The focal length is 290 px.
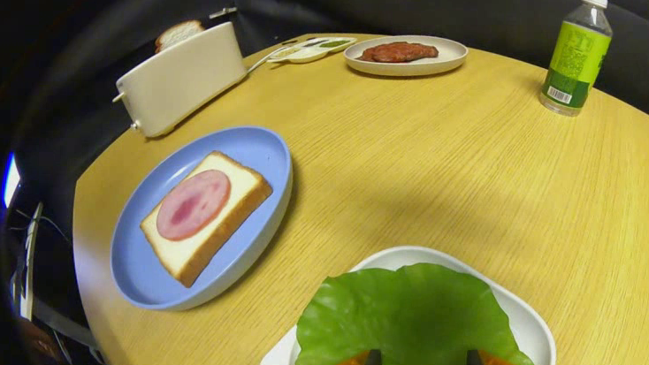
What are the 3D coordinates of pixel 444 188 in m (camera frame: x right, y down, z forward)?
(0.098, 0.004, 0.224)

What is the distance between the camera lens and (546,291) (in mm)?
130

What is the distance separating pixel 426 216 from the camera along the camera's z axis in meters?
0.206

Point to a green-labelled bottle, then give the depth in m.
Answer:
(576, 57), 0.215 m

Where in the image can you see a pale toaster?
[181,78]

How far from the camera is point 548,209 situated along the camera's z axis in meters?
0.179

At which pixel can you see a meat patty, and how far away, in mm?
[403,54], 431 mm

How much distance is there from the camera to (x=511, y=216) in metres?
0.184

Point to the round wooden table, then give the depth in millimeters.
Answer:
[607, 265], 124 millimeters

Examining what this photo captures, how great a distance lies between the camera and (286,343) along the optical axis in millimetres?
147

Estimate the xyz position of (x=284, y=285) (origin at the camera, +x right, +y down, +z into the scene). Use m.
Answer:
(-0.032, 0.080, 0.192)

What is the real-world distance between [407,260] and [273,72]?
510mm

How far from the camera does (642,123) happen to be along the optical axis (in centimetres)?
23.7

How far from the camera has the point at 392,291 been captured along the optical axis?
14.8 centimetres

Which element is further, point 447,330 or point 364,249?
point 364,249

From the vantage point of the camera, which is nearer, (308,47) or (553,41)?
(553,41)

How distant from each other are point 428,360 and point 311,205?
0.164 meters

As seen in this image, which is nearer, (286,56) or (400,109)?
(400,109)

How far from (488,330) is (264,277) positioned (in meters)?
0.156

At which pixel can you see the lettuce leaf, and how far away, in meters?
[411,323], 0.132 meters

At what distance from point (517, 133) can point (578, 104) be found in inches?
4.82

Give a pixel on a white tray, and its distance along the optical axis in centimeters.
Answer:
(530, 328), 11.0 centimeters

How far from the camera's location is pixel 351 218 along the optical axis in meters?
0.223
